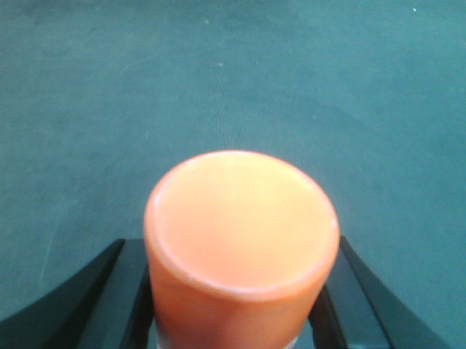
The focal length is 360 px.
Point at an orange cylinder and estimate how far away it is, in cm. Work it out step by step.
Position in the image: (242, 236)
Edges: (146, 249), (337, 249)
Apparent span = 337 - 146 = 191 px
Actual span ≈ 4.1 cm
Depth = focal length · actual span / apparent span = 360 · 4.1 / 191 = 7.7 cm
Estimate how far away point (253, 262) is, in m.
0.074
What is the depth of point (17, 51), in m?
0.595
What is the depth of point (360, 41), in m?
0.643
